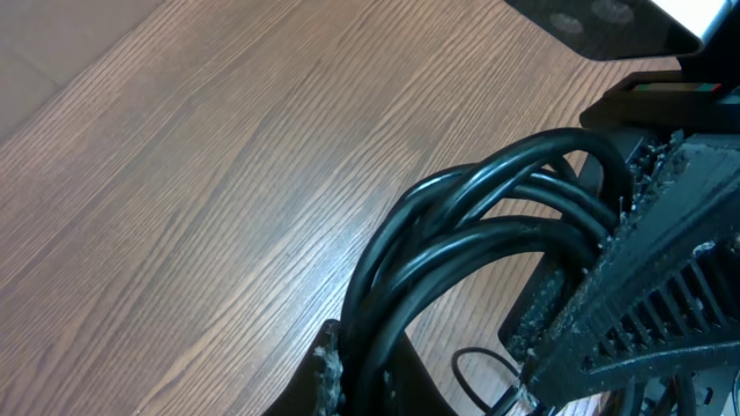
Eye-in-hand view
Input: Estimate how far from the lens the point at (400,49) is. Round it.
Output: 20 inches.
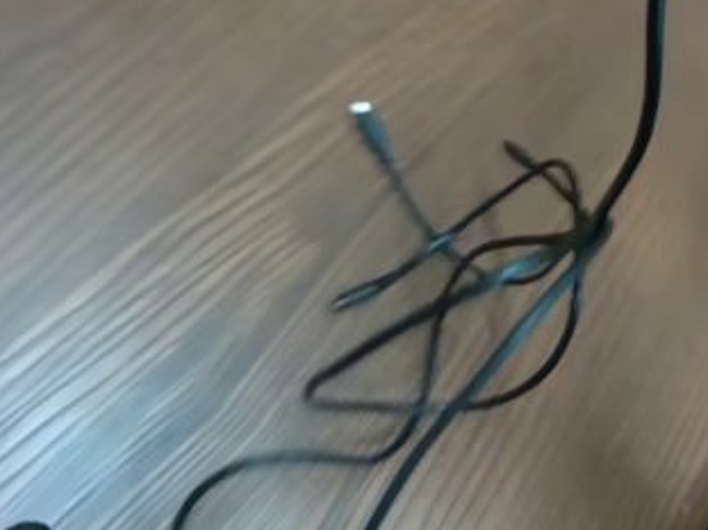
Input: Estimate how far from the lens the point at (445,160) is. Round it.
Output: 19 inches.
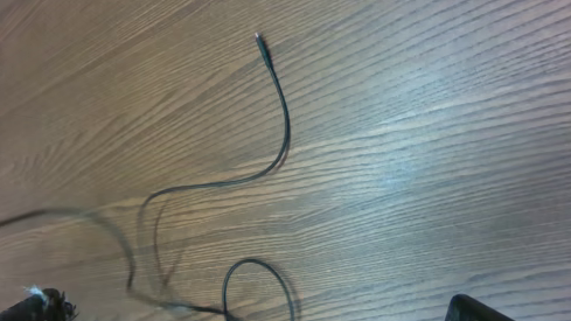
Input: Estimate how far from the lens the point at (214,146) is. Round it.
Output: 19 inches.
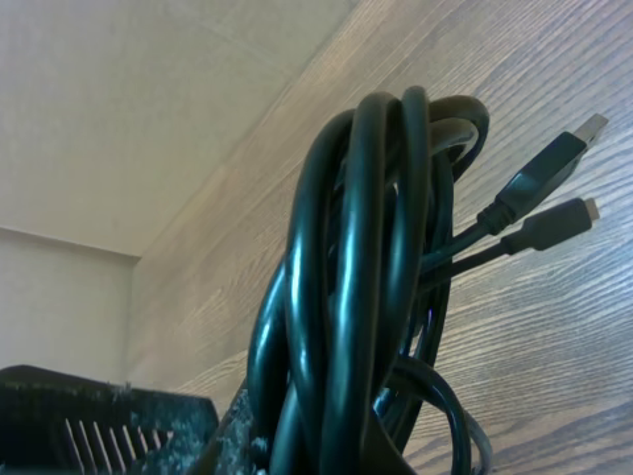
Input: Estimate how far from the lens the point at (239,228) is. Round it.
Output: 28 inches.
